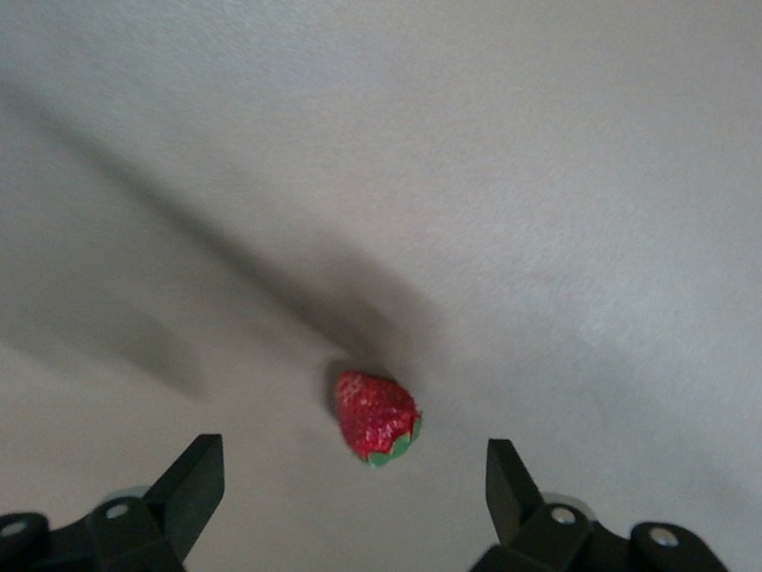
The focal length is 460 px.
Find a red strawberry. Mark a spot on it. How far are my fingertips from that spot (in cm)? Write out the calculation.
Where the fingertips would meet: pixel (355, 465), depth ≈ 16.4 cm
Red strawberry: pixel (379, 417), depth ≈ 17.2 cm
Ahead = object depth − fingertip depth = 17.2 − 16.4 = 0.8 cm
Right of the fingertips ≈ 0.8 cm
Down from the fingertips ≈ -1.5 cm
Distance = √(ahead² + right² + down²) = √(0.8² + 0.8² + (-1.5)²) = 1.9 cm
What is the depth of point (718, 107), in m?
0.167
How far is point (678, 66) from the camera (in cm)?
16.3
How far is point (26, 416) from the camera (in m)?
0.185
